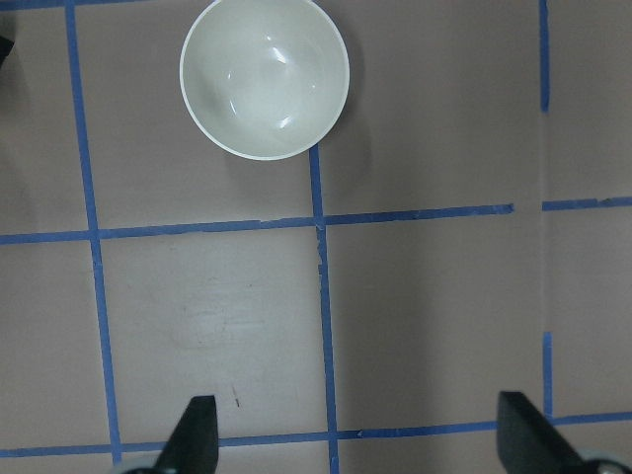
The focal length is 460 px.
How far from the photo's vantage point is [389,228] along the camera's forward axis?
48.9 cm

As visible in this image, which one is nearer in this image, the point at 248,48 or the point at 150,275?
the point at 248,48

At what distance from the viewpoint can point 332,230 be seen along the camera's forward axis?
48.9cm

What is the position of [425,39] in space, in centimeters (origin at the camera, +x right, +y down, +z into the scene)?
(10.0, -19.5, 45.8)

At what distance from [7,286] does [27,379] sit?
0.107 metres

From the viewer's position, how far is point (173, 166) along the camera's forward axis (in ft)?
1.567

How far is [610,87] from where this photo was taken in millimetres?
465

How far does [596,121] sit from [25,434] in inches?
27.91

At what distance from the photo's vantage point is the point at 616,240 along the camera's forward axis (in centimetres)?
49.2

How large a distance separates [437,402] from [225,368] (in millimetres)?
240

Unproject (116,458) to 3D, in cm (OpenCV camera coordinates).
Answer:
(-23.6, 25.3, 52.2)

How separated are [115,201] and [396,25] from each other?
0.339 m

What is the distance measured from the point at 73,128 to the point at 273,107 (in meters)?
0.204

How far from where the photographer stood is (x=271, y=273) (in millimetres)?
495

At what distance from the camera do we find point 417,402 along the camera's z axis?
0.518 metres

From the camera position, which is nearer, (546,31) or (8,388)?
(546,31)

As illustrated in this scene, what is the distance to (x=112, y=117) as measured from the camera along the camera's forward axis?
46.8 cm

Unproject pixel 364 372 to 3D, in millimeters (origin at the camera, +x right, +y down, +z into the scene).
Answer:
(45, 152, 512)

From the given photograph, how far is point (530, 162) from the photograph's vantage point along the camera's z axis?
0.477 m

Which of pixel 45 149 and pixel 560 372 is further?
pixel 560 372

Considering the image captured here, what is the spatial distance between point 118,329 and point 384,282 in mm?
294
